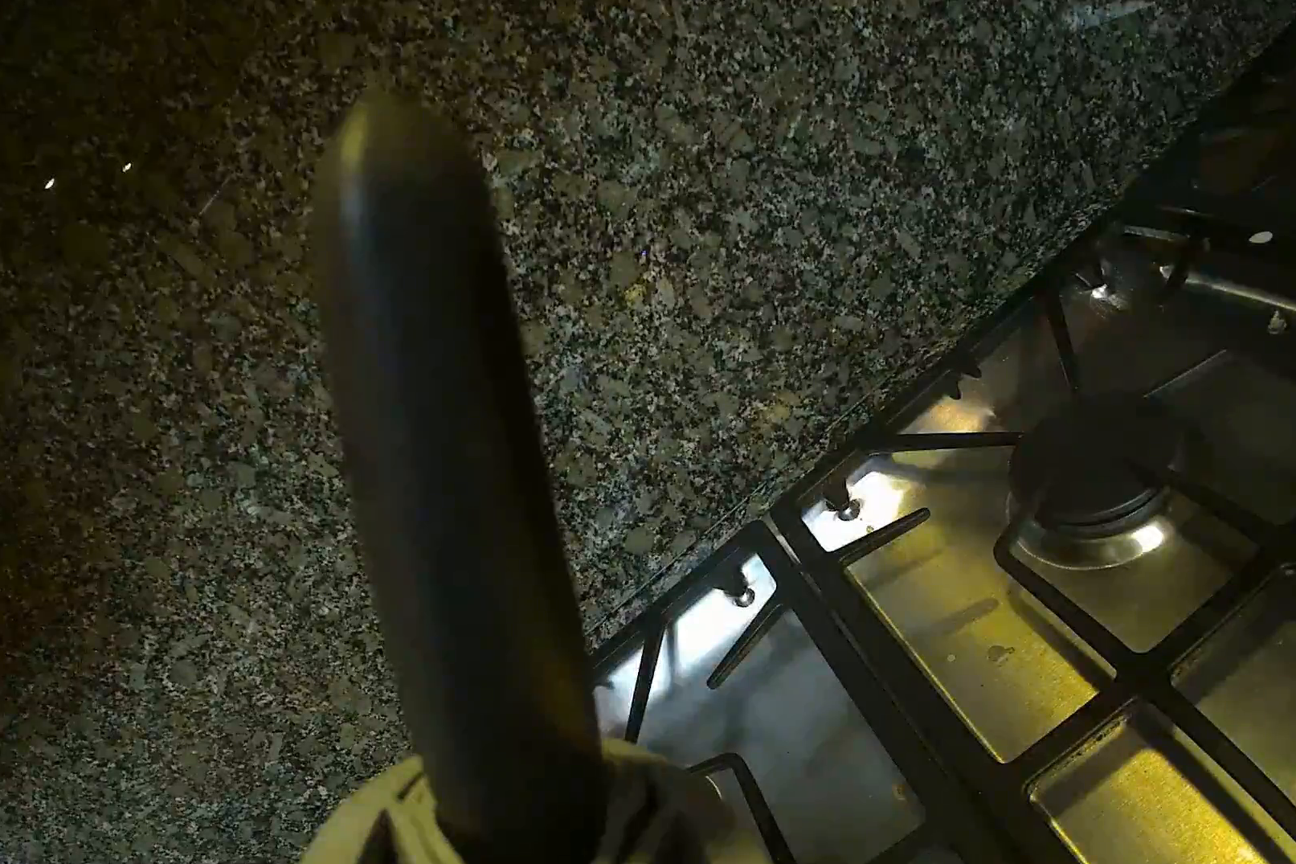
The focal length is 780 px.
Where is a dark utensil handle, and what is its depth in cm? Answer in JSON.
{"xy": [462, 547], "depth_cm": 8.2}
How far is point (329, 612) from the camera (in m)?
0.56
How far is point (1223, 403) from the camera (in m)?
0.31
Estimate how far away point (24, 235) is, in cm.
41.3
